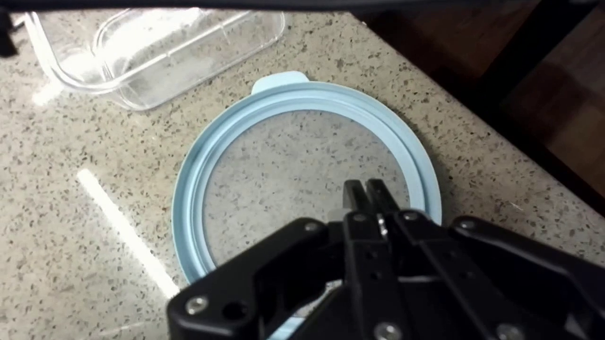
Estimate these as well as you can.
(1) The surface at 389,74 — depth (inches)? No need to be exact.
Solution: About 11 inches.
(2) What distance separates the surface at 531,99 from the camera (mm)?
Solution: The camera is 1195 millimeters from the surface at 531,99.
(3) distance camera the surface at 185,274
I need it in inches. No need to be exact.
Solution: 9 inches from the camera.
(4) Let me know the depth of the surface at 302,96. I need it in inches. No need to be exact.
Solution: Roughly 11 inches.
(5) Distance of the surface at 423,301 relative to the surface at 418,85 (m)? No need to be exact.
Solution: roughly 0.22 meters
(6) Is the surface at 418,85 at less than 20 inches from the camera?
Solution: yes
